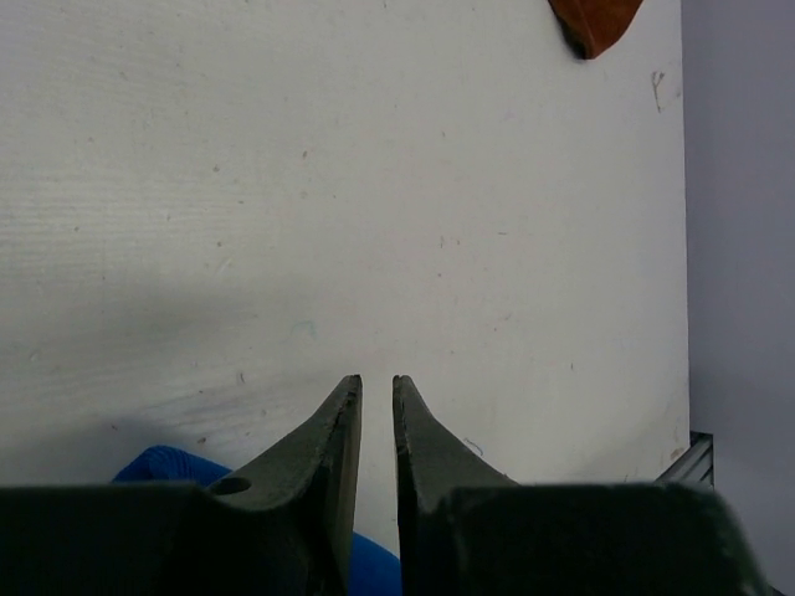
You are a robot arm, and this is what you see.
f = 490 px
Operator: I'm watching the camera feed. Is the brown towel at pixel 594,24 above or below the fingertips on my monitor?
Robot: Above.
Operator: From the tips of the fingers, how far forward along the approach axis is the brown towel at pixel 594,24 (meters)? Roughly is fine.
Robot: 0.36 m.
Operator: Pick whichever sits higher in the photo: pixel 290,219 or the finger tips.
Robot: Pixel 290,219.
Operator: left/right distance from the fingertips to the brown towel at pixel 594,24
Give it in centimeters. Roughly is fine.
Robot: 17 cm to the right.
